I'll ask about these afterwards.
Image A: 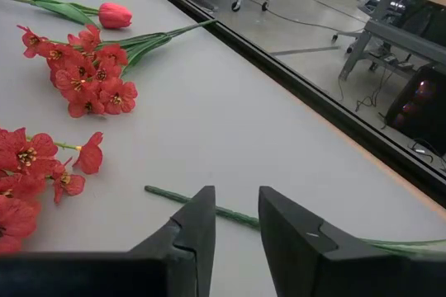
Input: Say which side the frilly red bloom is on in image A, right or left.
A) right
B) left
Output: B
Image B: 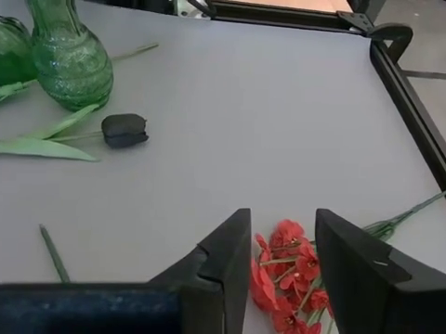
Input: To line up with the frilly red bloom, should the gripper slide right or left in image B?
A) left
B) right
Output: B
